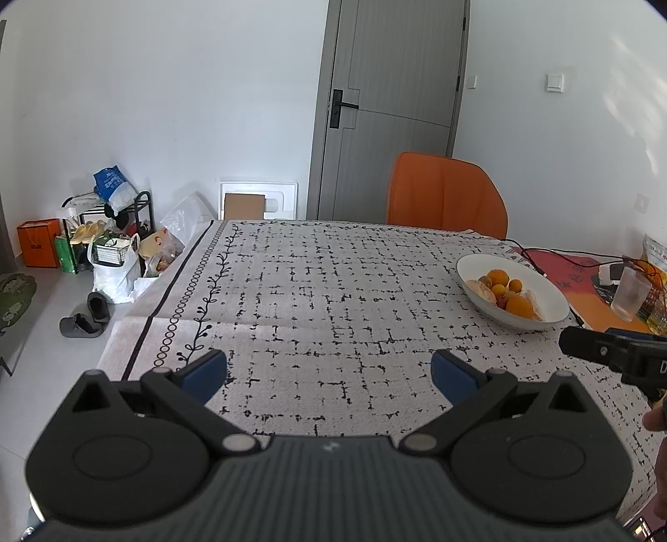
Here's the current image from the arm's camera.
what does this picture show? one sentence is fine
a black gripper faces a table covered with a black-and-white patterned cloth, with a white bowl of fruit on it, an orange chair and a grey door behind, and bags and shoes on the floor to the left.

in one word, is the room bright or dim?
bright

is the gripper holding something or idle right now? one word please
idle

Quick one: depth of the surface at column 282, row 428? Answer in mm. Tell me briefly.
The depth is 235 mm.

